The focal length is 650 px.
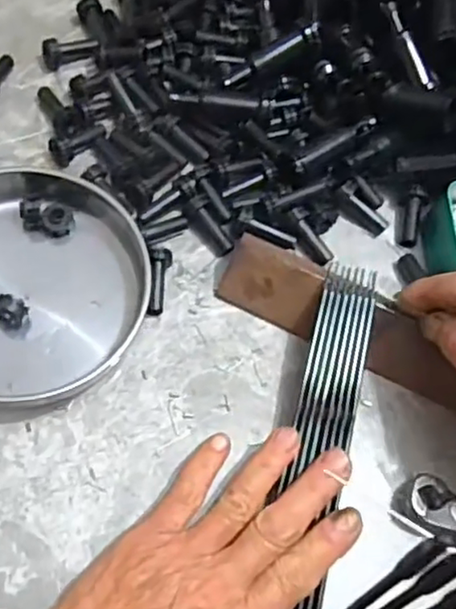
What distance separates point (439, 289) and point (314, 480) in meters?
0.113

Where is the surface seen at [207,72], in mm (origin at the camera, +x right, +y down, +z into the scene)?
(-16, -155, 447)

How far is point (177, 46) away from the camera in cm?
45.2

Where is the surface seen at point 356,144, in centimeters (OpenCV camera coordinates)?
(7.8, -9.8, 41.7)

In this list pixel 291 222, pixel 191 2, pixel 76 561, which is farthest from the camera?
pixel 191 2

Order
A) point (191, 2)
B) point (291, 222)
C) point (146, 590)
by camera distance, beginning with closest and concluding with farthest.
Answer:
point (146, 590)
point (291, 222)
point (191, 2)

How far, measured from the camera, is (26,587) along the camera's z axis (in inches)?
11.61

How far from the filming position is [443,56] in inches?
17.86

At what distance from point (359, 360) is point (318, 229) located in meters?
0.096

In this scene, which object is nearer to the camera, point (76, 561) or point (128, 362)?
point (76, 561)

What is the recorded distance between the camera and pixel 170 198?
0.397 meters

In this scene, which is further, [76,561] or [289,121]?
[289,121]

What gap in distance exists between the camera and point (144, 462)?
0.331 m

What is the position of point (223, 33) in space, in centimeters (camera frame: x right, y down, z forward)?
(-0.5, -18.9, 46.8)

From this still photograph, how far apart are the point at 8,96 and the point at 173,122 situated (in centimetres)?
11.5

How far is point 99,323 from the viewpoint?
361 millimetres

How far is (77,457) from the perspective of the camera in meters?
0.327

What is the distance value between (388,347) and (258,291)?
81mm

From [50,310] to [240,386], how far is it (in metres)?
0.117

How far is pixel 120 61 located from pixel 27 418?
250 mm

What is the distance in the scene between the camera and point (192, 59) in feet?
1.477

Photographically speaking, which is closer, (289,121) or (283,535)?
(283,535)

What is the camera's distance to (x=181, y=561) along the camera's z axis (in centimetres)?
28.2
